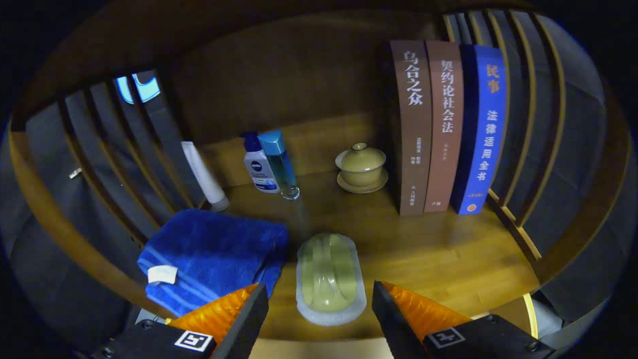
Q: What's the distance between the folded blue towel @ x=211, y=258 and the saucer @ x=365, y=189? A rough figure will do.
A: The straight-line distance between the folded blue towel @ x=211, y=258 and the saucer @ x=365, y=189 is 253 millimeters.
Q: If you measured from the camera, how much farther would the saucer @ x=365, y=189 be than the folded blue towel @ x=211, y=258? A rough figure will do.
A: Along the viewing axis, the saucer @ x=365, y=189 lies beyond the folded blue towel @ x=211, y=258 by 130 millimeters.
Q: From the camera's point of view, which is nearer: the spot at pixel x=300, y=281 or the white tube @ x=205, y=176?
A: Weighing the spot at pixel x=300, y=281 against the white tube @ x=205, y=176 for camera distance, the nearer is the spot at pixel x=300, y=281.
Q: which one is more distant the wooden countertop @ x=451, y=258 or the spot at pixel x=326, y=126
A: Of the wooden countertop @ x=451, y=258 and the spot at pixel x=326, y=126, the one sitting further away is the spot at pixel x=326, y=126.
